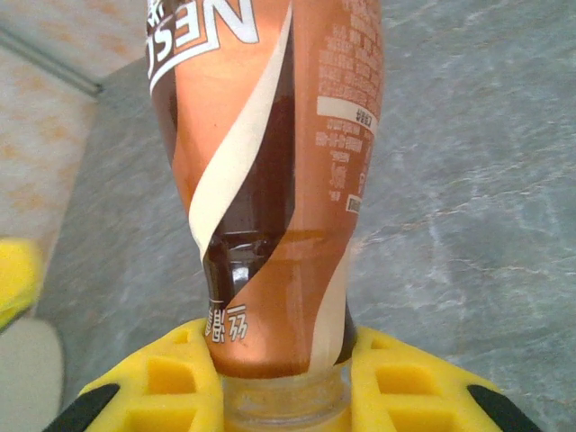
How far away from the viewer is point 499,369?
0.20 meters

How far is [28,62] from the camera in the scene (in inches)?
25.40

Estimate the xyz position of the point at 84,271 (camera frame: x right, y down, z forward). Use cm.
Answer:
(-30.0, 8.4, 50.4)

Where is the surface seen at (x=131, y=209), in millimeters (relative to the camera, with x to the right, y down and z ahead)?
(-219, -5, 479)

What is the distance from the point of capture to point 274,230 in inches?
2.68

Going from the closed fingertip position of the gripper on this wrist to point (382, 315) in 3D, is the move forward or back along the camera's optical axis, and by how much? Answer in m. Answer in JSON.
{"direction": "forward", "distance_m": 0.158}

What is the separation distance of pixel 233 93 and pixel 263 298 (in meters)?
0.04

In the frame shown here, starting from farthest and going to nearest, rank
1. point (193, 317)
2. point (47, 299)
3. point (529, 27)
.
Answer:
1. point (47, 299)
2. point (193, 317)
3. point (529, 27)

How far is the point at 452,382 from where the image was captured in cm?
6.3

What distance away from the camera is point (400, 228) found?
263 millimetres

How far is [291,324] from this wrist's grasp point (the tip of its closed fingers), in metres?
0.03

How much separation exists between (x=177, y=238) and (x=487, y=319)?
318 mm

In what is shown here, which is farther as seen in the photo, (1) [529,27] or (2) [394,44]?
(2) [394,44]

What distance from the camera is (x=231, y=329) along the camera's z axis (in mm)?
72

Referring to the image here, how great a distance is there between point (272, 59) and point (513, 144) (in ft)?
0.76

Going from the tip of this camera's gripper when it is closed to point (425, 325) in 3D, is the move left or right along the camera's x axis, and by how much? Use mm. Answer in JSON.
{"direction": "right", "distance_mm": 89}

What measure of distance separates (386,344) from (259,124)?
0.06m

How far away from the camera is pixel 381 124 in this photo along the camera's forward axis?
299 mm

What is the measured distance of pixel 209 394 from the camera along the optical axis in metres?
0.06

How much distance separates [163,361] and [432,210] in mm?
226

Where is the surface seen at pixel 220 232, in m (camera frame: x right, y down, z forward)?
(-0.014, 0.004, 0.070)

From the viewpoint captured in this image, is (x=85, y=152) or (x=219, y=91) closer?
(x=219, y=91)

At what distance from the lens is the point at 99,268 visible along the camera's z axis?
18.97 inches

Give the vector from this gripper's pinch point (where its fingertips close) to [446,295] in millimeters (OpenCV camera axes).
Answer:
(102, 20, 138)

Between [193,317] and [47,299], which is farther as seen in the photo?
[47,299]

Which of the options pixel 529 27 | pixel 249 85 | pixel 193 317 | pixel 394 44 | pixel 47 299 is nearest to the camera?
pixel 249 85
